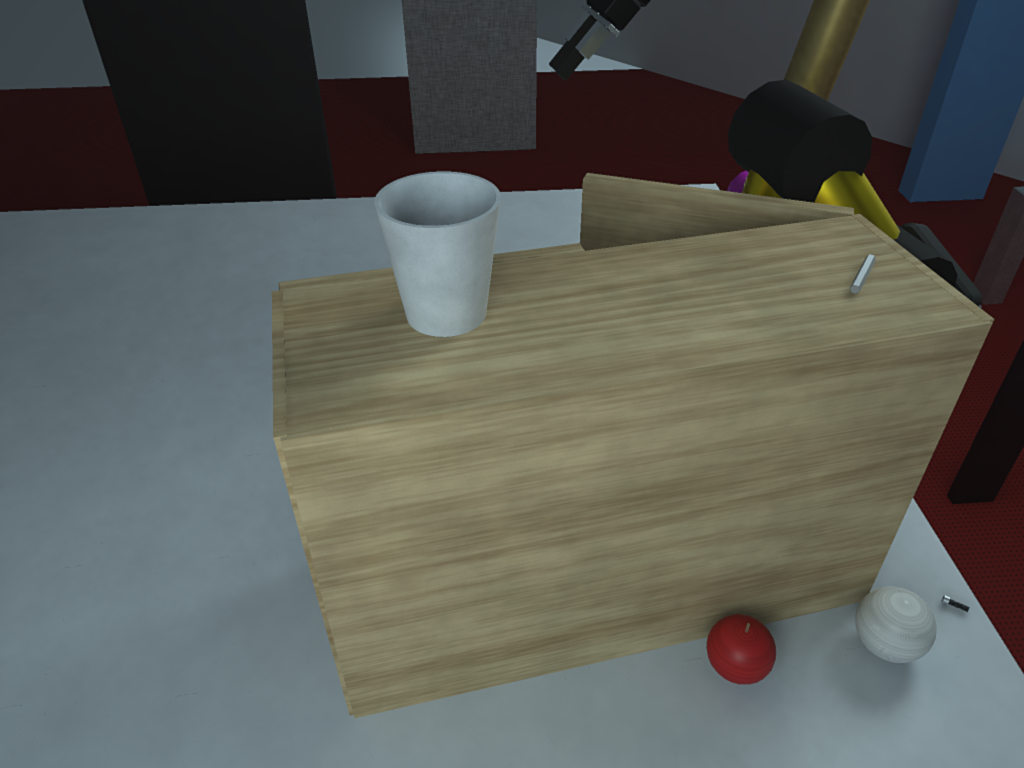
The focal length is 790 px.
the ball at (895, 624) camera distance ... 0.69 m.
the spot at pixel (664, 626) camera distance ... 0.71 m.
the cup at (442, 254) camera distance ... 0.51 m.
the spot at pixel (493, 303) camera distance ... 0.59 m.
